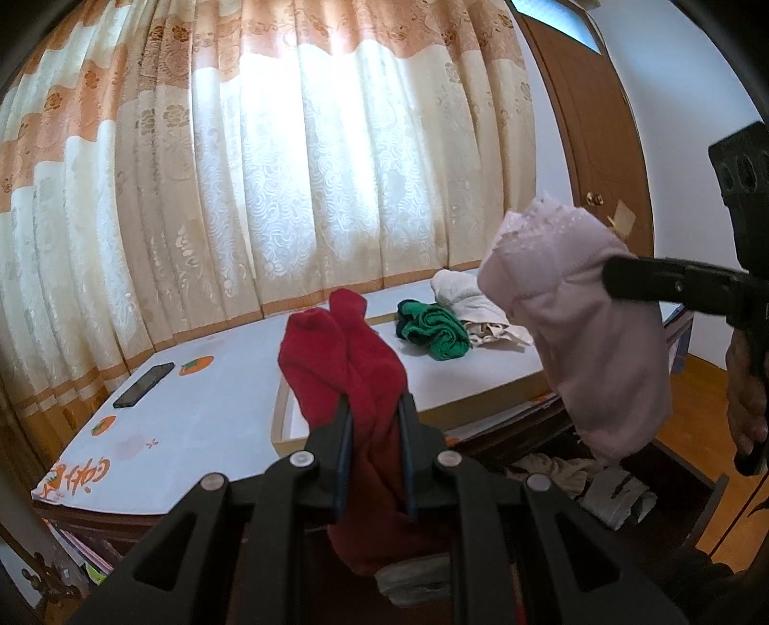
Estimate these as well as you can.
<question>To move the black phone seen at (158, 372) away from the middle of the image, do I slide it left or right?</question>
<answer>left</answer>
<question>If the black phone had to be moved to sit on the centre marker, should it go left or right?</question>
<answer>right</answer>
